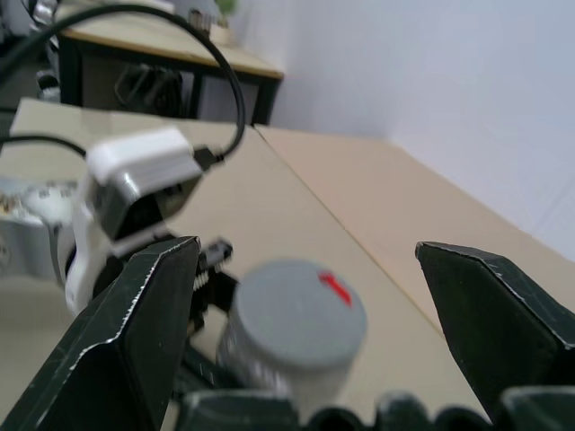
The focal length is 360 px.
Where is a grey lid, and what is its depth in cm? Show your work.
Position in the image: (304, 323)
Endpoints: (237, 288), (362, 338)
Size in pixels = √((362 − 237)² + (338 − 288)²) = 135 px
True size ≈ 5.0 cm
Distance = focal length × true size ÷ size in pixels = 360 × 5.0 ÷ 135 = 13.3 cm
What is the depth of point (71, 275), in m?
0.169
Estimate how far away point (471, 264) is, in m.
0.077
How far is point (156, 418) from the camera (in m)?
0.067
